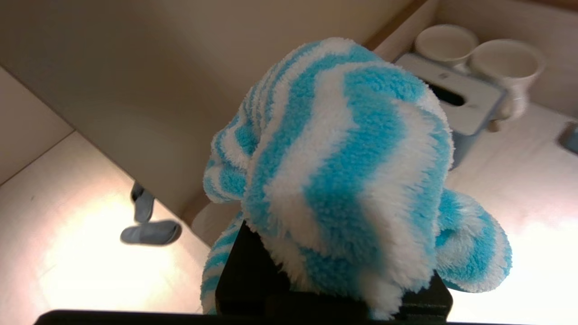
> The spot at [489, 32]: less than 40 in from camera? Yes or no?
Yes.
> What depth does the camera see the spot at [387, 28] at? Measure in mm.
407
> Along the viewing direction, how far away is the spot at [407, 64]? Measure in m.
0.444
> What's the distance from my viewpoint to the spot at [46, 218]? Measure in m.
0.508
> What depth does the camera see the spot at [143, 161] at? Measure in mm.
229
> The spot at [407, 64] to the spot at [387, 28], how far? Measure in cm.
6.8
